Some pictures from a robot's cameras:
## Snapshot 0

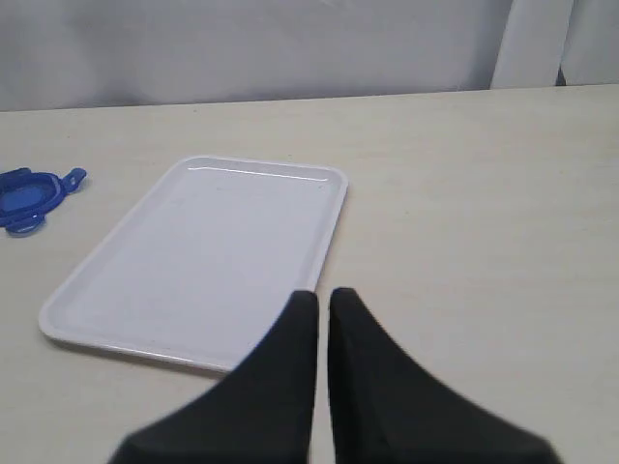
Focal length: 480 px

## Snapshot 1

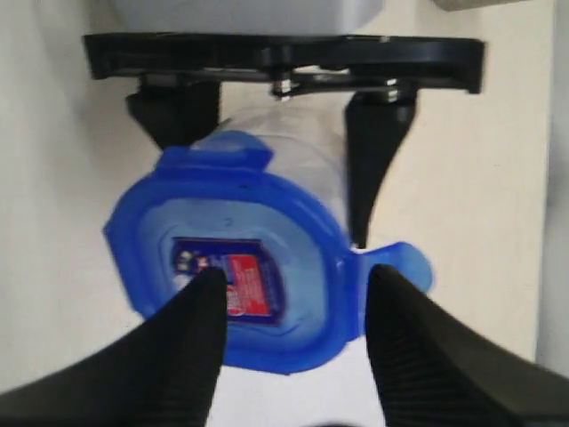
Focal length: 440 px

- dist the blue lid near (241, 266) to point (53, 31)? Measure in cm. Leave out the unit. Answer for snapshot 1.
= 20.9
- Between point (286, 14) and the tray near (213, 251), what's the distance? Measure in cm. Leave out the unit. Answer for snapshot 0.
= 38.7
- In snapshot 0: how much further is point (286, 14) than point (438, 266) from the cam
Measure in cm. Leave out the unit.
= 25.5
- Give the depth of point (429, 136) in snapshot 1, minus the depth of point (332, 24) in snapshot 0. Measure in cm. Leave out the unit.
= -23.7
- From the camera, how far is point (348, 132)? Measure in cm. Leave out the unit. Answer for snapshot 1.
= 16.3
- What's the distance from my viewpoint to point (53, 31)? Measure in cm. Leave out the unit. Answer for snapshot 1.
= 25.5
